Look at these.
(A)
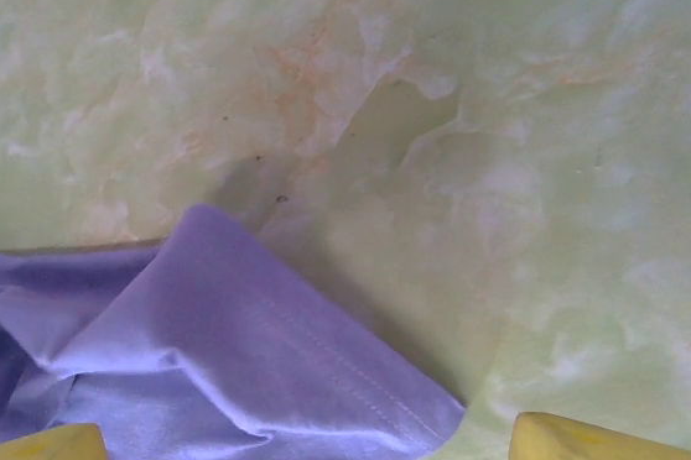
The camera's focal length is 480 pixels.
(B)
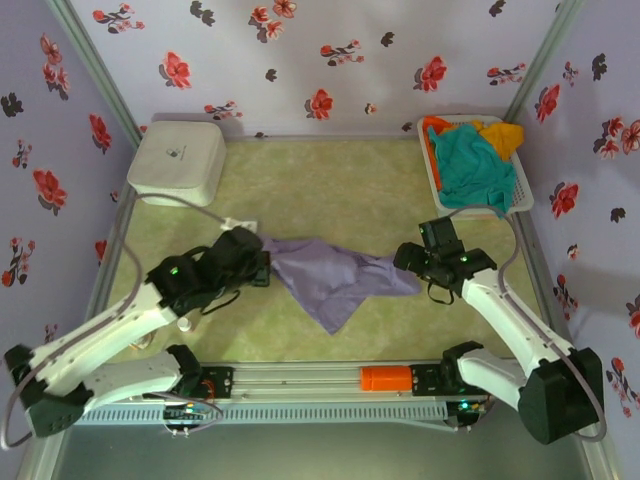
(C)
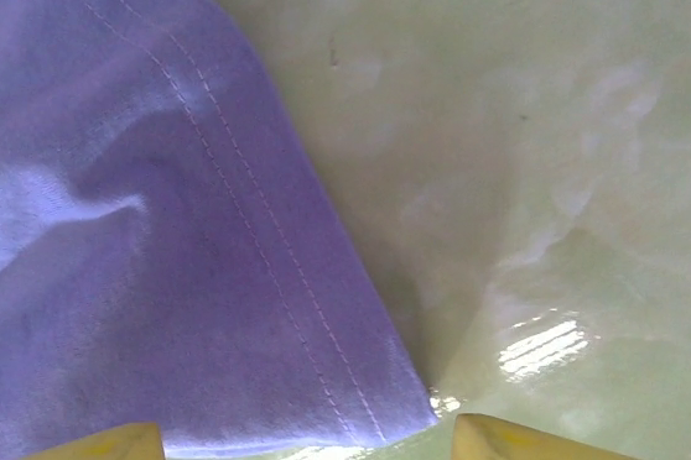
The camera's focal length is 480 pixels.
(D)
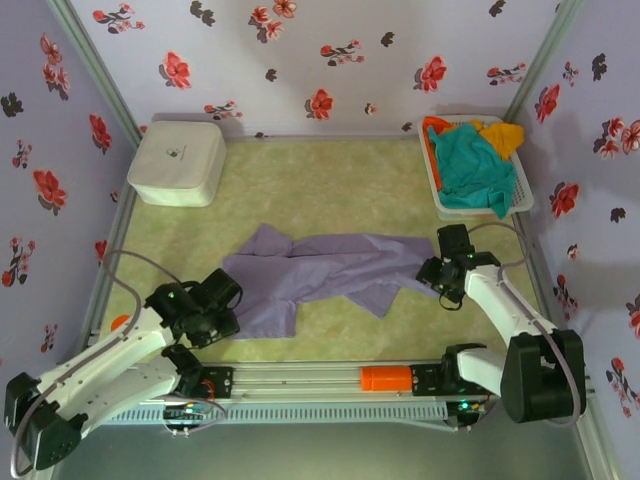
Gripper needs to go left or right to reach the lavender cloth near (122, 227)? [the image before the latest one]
Left
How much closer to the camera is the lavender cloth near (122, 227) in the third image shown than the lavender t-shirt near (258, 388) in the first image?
4 cm
